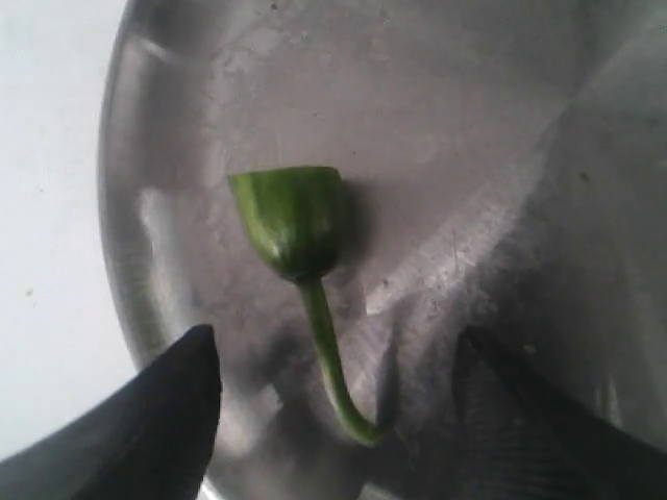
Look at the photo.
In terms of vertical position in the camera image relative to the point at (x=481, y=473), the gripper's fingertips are further up.
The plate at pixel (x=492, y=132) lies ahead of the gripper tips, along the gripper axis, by 3.3 centimeters.
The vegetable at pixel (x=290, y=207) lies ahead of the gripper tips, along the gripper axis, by 1.4 centimeters.
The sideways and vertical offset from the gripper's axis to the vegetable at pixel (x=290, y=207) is 1.2 centimeters to the left and 3.4 centimeters up.
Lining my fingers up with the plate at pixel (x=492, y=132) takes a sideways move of 4.0 centimeters to the right.
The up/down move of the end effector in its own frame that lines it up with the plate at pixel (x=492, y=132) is 4.8 centimeters up.
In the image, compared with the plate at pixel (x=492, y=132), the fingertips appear lower.
